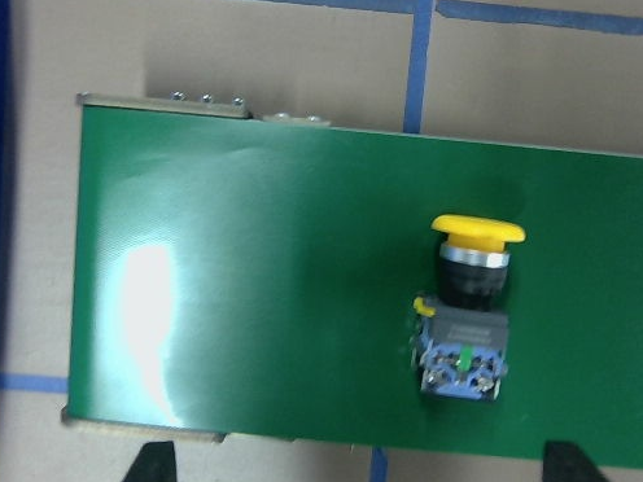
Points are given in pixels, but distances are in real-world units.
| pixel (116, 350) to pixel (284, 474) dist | 14.0 centimetres. |
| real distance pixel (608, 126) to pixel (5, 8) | 35.2 centimetres. |
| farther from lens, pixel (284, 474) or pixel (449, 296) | Pixel (284, 474). |
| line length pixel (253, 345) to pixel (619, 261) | 17.7 centimetres. |
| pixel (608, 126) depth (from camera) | 34.7 centimetres. |
